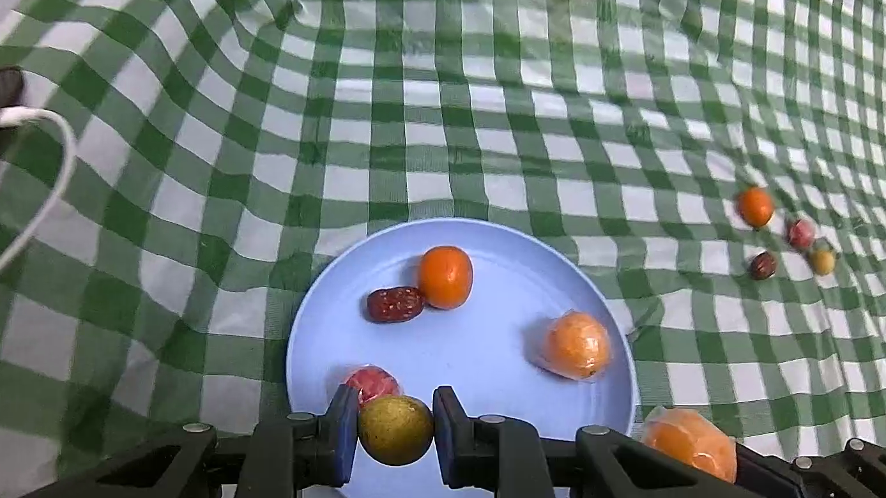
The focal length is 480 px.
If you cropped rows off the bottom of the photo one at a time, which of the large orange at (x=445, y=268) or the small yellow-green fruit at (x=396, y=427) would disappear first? the small yellow-green fruit
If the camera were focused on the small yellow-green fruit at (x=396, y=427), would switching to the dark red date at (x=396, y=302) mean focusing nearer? no
